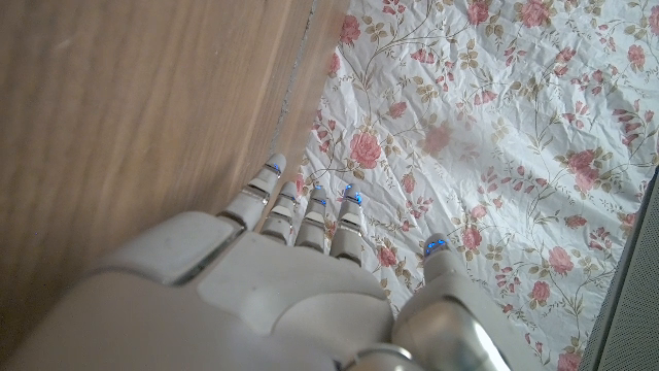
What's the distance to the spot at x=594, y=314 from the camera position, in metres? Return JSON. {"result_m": 0.579}
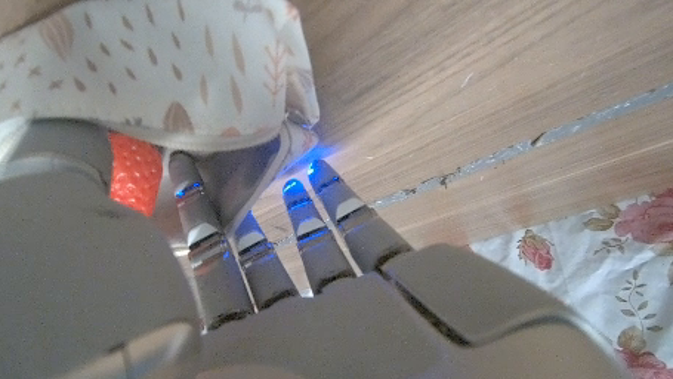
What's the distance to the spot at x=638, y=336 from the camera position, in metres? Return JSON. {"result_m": 0.387}
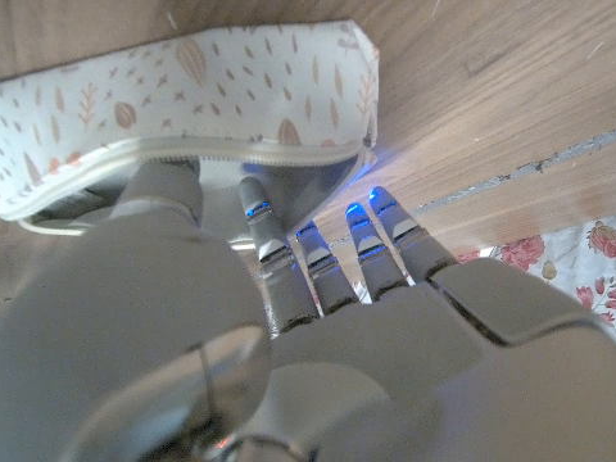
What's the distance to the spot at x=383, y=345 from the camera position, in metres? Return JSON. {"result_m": 0.064}
